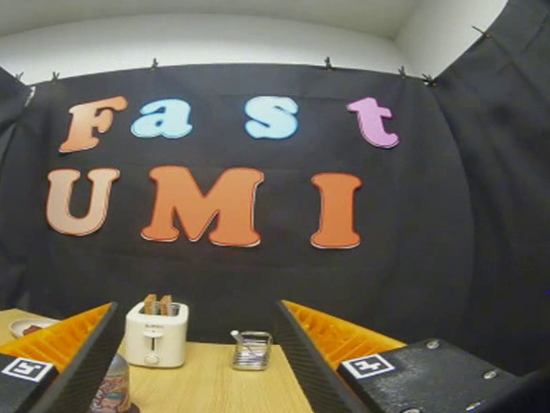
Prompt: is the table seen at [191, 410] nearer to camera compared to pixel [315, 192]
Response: Yep

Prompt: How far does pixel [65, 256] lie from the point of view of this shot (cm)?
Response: It's 84.1 cm away.

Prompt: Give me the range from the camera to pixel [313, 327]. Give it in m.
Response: It's about 0.127 m away.

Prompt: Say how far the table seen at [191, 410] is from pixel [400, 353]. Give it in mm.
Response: It's about 460 mm.

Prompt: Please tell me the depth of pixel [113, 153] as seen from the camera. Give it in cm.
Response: Close to 93.4 cm.

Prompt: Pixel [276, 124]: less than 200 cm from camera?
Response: Yep

